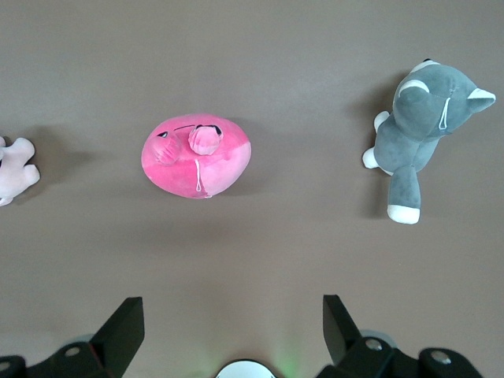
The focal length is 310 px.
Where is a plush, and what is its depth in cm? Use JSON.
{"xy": [194, 153], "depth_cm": 46.3}
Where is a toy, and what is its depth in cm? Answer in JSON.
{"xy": [18, 176], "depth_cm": 58.8}
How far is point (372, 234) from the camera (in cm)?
64.2
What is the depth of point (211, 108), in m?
0.598
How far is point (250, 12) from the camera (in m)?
0.562
